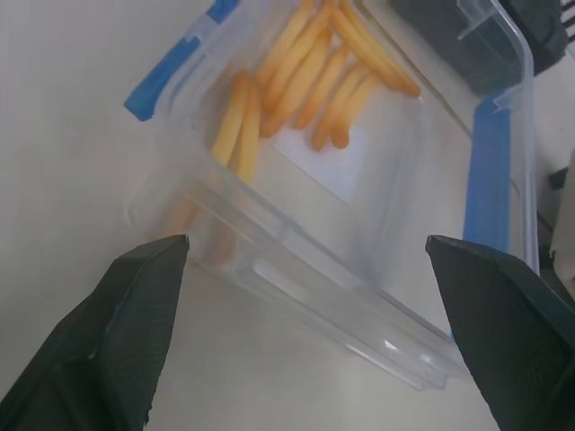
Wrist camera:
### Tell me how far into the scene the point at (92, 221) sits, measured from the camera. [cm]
Roughly 11.2 cm

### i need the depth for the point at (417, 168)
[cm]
Roughly 20.2 cm

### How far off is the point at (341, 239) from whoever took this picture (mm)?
Roughly 162 mm

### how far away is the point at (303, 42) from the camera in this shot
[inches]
Roughly 6.7 in

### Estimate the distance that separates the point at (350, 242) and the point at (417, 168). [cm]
Roughly 7.1 cm

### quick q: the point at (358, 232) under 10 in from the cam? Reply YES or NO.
YES

